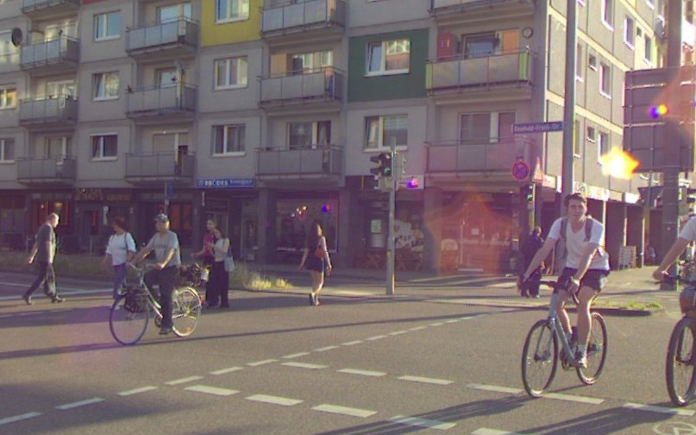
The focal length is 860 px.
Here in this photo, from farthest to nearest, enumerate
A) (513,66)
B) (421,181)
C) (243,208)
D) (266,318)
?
1. (243,208)
2. (421,181)
3. (513,66)
4. (266,318)

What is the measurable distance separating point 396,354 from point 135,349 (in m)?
3.08

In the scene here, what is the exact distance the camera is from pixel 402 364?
933 centimetres

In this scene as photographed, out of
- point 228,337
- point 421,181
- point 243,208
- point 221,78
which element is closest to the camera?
point 228,337

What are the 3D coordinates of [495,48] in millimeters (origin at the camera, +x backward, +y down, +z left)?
(-32053, -5851, -5193)

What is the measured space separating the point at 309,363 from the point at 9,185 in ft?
127

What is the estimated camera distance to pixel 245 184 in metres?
36.6

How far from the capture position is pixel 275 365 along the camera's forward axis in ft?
29.7

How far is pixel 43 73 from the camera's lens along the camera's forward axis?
140 feet

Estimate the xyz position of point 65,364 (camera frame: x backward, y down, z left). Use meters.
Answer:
(-8.89, 1.53, 3.03)

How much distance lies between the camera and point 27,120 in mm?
41512

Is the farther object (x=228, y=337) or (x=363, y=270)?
(x=363, y=270)

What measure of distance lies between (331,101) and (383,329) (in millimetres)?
21851

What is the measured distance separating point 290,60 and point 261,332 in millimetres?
24762

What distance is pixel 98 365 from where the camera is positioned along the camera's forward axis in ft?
29.1

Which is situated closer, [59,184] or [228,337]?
[228,337]

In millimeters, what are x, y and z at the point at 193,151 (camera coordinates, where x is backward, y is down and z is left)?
(-37334, -2829, 6825)

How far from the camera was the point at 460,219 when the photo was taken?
41576mm

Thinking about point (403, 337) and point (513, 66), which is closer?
point (403, 337)

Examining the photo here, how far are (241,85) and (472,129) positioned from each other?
10.0 metres

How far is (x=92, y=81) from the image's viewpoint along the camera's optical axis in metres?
40.5

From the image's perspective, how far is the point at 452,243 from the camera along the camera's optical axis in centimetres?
3501

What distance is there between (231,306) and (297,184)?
69.5 feet
